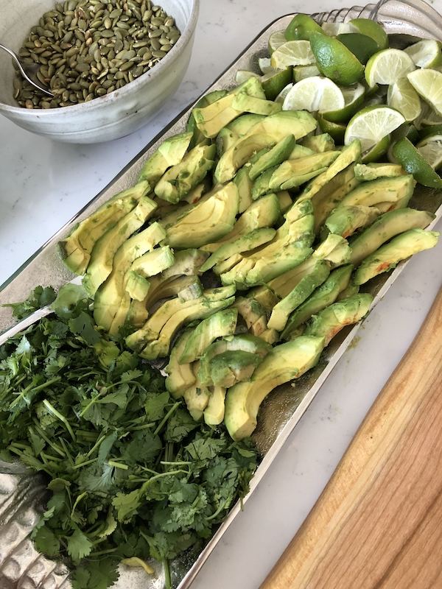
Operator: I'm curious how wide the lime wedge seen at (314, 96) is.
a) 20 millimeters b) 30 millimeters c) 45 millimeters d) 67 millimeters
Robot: b) 30 millimeters
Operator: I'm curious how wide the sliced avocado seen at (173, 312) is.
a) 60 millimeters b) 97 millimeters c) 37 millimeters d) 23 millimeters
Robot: d) 23 millimeters
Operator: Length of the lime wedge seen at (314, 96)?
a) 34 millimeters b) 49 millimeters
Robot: b) 49 millimeters
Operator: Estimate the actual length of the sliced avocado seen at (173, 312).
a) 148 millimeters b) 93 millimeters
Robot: b) 93 millimeters
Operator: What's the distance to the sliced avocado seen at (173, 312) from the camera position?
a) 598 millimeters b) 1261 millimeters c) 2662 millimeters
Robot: a) 598 millimeters
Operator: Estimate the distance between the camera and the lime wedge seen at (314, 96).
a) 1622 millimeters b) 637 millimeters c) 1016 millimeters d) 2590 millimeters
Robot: b) 637 millimeters
